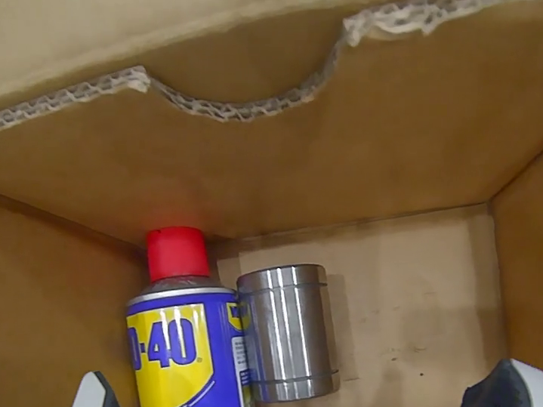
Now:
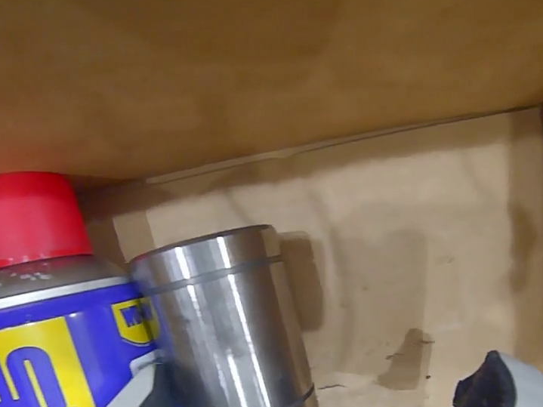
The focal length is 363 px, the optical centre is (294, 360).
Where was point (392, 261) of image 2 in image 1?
[395, 294]
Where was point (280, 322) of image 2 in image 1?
[324, 325]
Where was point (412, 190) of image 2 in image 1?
[408, 250]
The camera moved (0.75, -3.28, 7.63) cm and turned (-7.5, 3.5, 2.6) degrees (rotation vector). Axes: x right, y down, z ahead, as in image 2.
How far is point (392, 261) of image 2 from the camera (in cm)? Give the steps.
Same point in image 1: (395, 294)
Lens distortion: small
Corrected for the turn = (395, 294) rotated by (7.5, -3.5, -2.6) degrees = (370, 241)
Shift in x = 370 - 392 = -22 px
Pixels from centre = 370 - 294 = 76 px
Depth = (focal length * move right - pixels from centre * move ahead) / shift = (363 * 0.75 - 76 * 7.63) / (-22) = (272.25 - 579.88) / (-22) = -307.63 / (-22) = 14.0 cm
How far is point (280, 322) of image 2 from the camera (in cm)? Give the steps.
Same point in image 1: (324, 325)
Lens distortion: small
Corrected for the turn = (324, 325) rotated by (7.5, -3.5, -2.6) degrees = (299, 275)
Shift in y = 275 - 322 = -47 px
Pixels from centre = 275 - 360 = -85 px
Depth = (focal length * move down - pixels from centre * move ahead) / shift = (363 * (-3.28) - (-85) * 7.63) / (-47) = (-1190.64 - (-648.55)) / (-47) = -542.09 / (-47) = 11.5 cm
